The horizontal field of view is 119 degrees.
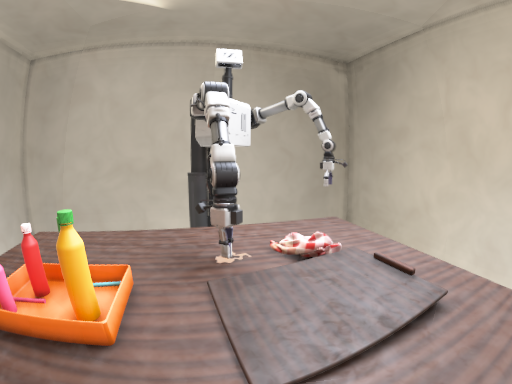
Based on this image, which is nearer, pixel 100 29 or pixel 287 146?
pixel 100 29

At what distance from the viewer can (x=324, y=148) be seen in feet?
4.170

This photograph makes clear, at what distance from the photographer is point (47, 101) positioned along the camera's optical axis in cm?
207.6

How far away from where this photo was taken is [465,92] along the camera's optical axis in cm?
146.1

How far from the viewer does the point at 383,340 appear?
30.7 cm

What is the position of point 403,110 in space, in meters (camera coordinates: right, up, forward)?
(1.602, 0.885, 2.235)

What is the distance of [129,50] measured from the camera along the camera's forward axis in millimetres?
2296

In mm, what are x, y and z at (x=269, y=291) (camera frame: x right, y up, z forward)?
(27, -200, 465)

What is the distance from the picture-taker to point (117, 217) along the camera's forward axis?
2.545 metres

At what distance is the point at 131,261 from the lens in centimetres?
60.9

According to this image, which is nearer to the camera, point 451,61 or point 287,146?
point 451,61

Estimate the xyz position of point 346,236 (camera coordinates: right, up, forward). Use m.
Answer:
(0.328, -0.161, 0.840)

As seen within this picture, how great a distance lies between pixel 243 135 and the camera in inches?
53.67

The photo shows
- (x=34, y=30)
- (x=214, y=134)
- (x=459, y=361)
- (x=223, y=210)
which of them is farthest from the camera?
(x=34, y=30)

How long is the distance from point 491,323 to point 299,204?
290.8cm

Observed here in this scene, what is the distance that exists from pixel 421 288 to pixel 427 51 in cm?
251.6

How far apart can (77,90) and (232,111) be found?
2323 mm

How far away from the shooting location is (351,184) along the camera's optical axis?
3.267 metres

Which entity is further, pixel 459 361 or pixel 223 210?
pixel 223 210

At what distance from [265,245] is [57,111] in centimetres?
298.4

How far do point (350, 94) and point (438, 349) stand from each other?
11.302ft

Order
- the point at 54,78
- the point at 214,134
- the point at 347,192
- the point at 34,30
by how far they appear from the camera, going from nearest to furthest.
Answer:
the point at 214,134, the point at 34,30, the point at 54,78, the point at 347,192

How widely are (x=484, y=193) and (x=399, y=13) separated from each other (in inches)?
69.33
